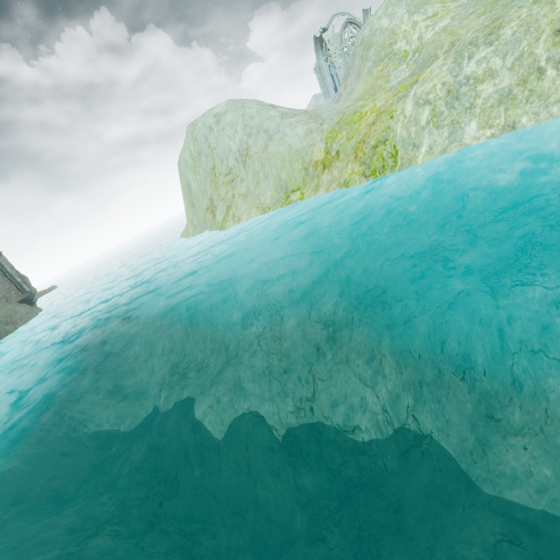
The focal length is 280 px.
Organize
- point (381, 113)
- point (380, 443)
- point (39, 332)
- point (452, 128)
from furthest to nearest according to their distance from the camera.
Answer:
point (39, 332), point (381, 113), point (452, 128), point (380, 443)

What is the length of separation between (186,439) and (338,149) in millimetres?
16229

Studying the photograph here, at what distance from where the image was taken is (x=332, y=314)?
12.2 m

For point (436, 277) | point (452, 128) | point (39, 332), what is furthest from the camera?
point (39, 332)

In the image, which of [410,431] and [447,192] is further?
[447,192]

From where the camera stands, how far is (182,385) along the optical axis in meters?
15.5

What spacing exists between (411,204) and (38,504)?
835 inches

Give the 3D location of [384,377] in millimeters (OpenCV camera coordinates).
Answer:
(3539, 3302, 9477)

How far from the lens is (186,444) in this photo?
13.2m

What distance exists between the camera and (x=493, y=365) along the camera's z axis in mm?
6824

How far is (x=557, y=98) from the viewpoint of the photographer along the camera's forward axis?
844cm

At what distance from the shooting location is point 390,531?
8492 mm

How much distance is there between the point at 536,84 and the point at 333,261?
28.5 feet

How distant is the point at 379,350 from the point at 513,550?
17.1 ft

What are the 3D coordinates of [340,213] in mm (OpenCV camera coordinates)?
(2851, -3097, 13125)

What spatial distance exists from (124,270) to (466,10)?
175 ft

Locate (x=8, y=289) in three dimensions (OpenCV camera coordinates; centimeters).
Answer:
(-2727, 92, 2811)

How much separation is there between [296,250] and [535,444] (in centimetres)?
1096

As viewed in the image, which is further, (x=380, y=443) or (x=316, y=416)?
(x=316, y=416)

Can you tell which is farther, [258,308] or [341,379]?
[258,308]

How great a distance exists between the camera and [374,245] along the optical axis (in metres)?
11.4

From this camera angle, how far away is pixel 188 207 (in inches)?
976

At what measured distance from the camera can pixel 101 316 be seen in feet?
101
